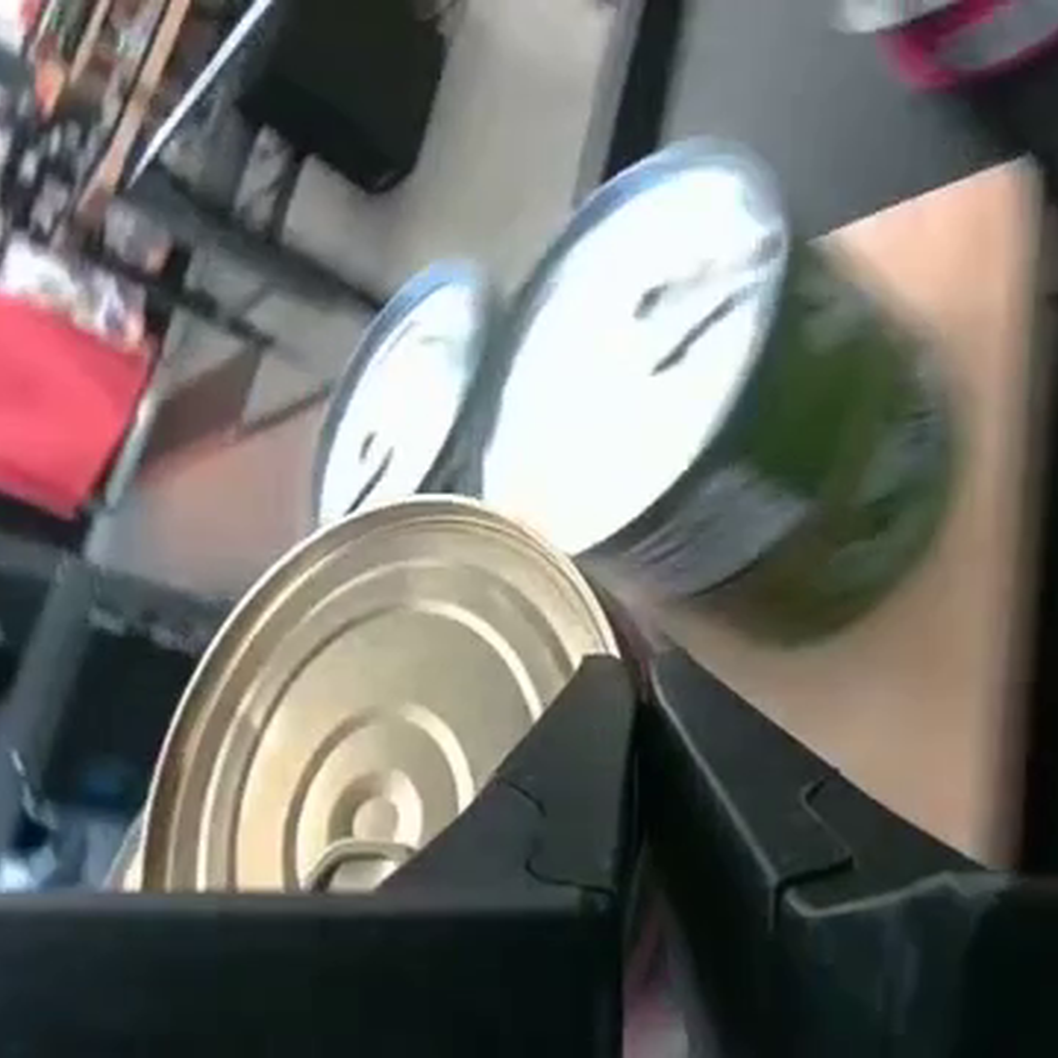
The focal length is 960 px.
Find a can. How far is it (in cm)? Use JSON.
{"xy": [718, 454], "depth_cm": 16.0}
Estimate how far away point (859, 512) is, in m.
0.18
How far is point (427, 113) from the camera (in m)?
3.37
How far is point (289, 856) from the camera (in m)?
0.13
